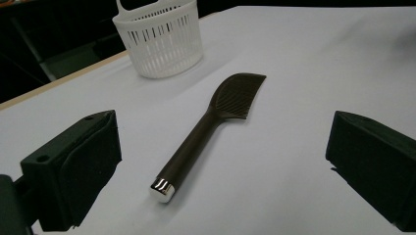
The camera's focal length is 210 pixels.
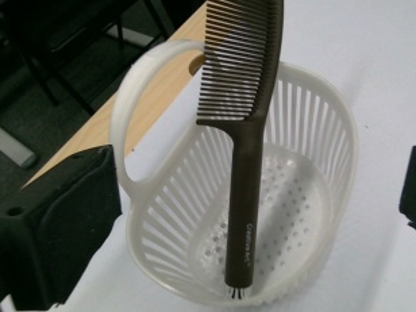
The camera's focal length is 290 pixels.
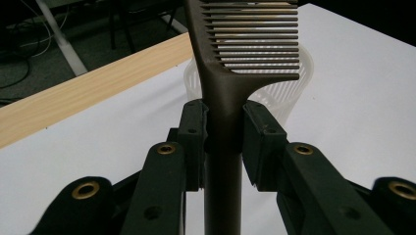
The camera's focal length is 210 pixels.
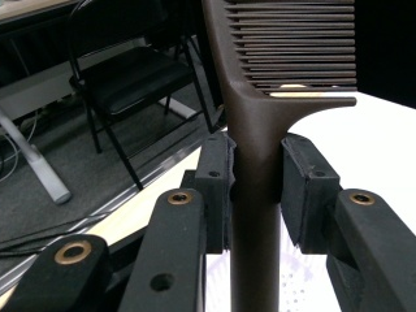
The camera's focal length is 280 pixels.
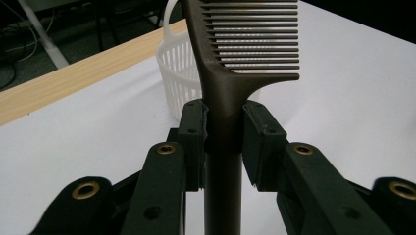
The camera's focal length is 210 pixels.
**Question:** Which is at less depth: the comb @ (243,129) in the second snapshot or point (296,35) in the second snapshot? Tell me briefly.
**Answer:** It's the comb @ (243,129) in the second snapshot.

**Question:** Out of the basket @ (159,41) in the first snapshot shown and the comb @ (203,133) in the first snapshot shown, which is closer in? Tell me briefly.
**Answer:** The nearer one is the comb.

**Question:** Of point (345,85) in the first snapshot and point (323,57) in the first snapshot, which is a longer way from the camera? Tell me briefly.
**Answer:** The farther one is point (323,57) in the first snapshot.

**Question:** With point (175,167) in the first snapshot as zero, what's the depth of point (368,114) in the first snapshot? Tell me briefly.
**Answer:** The gap is 1.6 inches.

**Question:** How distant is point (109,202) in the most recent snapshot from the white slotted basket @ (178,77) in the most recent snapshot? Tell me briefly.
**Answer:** Around 5.7 inches.

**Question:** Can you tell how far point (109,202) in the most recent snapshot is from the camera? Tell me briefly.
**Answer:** Depth: 2.4 inches.

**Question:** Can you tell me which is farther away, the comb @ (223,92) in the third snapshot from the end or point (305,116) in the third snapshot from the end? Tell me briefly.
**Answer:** Point (305,116) in the third snapshot from the end is deeper.

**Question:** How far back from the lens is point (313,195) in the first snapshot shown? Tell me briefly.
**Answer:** Roughly 5.9 inches from the viewpoint.

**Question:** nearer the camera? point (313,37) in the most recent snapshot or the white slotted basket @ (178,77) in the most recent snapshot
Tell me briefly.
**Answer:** I'd say the white slotted basket @ (178,77) in the most recent snapshot.

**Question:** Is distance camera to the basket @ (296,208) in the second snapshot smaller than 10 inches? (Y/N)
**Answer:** Y.

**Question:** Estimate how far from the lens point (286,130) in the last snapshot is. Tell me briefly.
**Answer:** About 10.6 inches from the camera.

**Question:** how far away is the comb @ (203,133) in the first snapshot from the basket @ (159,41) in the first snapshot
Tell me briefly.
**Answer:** Roughly 6.8 inches.

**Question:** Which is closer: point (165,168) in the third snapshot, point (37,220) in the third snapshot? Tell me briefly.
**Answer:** It's point (165,168) in the third snapshot.

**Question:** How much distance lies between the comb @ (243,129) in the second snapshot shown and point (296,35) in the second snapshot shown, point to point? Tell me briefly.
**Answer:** Best guess: 9.0 inches.

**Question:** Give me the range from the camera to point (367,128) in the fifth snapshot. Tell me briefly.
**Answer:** Somewhere near 10.9 inches.

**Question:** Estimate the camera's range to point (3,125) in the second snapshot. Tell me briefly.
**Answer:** I'd say 54.1 inches.

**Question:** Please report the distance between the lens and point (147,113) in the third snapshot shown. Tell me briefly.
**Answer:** The depth is 11.2 inches.

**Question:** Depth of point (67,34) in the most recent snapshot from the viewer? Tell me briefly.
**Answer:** It's roughly 59.2 inches from the lens.

